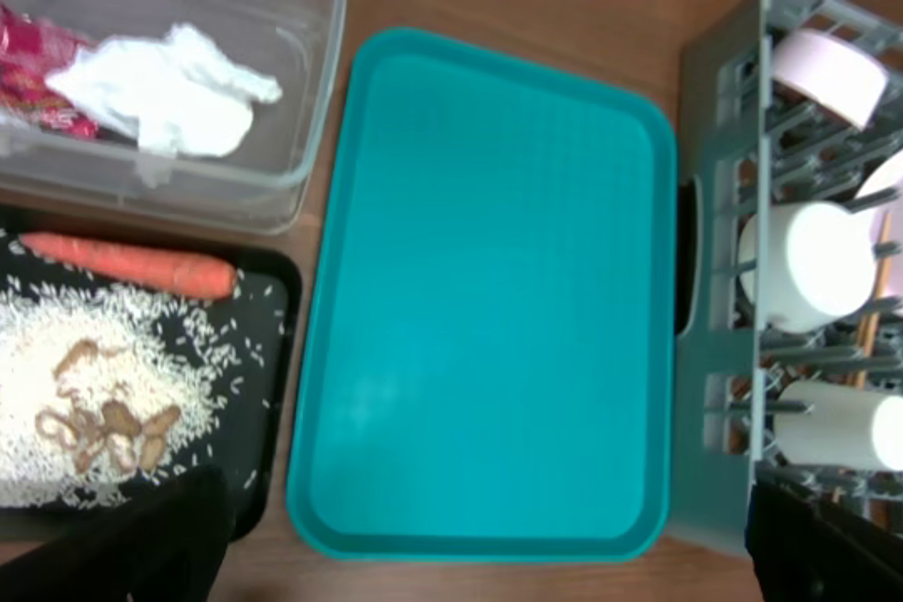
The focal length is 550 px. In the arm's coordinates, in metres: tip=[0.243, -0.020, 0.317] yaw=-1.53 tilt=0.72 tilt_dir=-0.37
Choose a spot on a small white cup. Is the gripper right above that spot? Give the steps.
Small white cup: at (863, 432)
Going straight down, the gripper lands at: (341, 429)
Gap right in the picture ≈ 0.372 m
Gap up in the picture ≈ 0.002 m
Picture right, in the arm's axes = (cos(yaw), sin(yaw)) = (cos(-1.53), sin(-1.53)) = (0.041, -0.999)
Picture up, in the arm's axes = (-sin(yaw), cos(yaw)) = (0.999, 0.041)
Move = gap right × picture right + gap up × picture up = 0.372 × (0.041, -0.999) + 0.002 × (0.999, 0.041) = (0.017, -0.372) m
Target = tip + move = (0.243, -0.020) + (0.017, -0.372) = (0.260, -0.392) m
Length of the move = √(0.017² + (-0.372)²) = 0.372 m
Lined up (within 0.02 m)? 0.372 ≥ 0.02, so no
